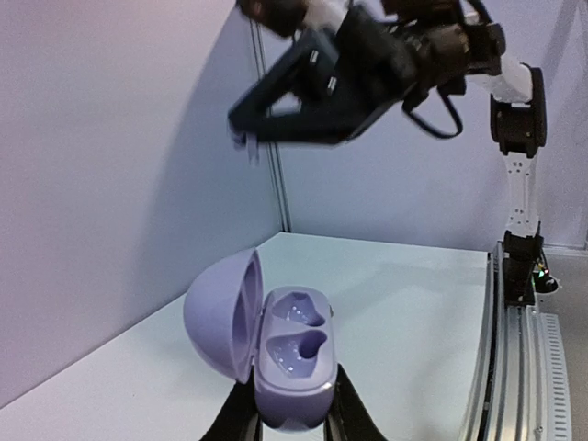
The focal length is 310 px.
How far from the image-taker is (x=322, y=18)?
0.192 metres

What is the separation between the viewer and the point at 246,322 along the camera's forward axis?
81 millimetres

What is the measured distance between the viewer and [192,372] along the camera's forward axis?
1.642 ft

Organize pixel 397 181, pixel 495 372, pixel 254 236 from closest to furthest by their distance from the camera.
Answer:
pixel 495 372 → pixel 397 181 → pixel 254 236

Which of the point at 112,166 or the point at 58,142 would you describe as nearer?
the point at 58,142

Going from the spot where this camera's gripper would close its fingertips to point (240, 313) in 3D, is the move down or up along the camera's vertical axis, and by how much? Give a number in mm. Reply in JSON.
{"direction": "up", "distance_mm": 27}

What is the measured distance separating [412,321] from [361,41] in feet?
1.752

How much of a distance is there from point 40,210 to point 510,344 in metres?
0.904

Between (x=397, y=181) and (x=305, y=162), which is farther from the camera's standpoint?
(x=305, y=162)

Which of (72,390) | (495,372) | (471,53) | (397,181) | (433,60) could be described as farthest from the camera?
(397,181)

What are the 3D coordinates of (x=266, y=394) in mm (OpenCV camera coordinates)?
(-6, 43, 66)

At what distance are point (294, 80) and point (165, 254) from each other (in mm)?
664

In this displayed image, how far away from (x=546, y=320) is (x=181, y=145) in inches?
36.45

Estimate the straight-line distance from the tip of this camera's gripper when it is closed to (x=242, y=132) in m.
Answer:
0.132

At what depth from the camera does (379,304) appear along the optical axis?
62.5cm

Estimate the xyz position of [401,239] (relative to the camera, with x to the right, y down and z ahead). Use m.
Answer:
(0.344, 0.072, 0.939)

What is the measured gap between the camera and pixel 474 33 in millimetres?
207

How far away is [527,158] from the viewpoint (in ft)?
1.317

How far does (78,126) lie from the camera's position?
52.9 cm

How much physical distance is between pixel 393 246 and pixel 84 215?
802 millimetres

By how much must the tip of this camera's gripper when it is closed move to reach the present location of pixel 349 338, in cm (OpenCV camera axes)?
(10.8, 17.4, 45.2)

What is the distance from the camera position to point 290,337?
0.079 metres

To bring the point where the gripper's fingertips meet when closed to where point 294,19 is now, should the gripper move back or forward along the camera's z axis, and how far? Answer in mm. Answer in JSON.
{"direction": "forward", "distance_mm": 103}

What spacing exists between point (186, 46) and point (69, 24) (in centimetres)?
33.6

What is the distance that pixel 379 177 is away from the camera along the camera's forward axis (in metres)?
0.911

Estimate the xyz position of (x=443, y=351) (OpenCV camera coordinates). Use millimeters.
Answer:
(260, 231, 459)
